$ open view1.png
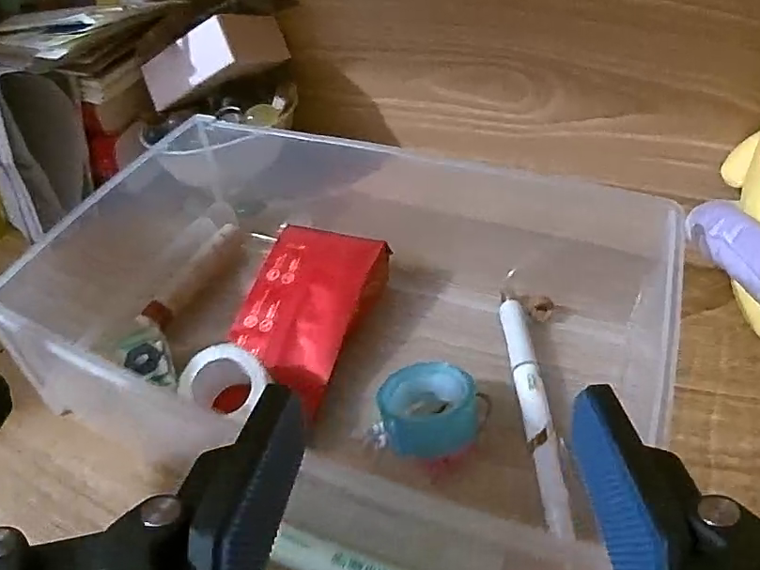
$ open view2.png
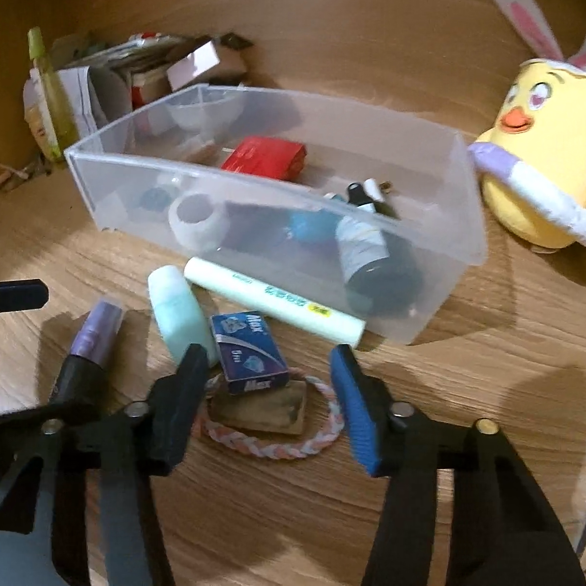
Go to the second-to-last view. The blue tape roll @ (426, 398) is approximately 0.04 m in width.
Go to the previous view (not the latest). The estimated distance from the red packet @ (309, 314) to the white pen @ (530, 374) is 0.10 m.
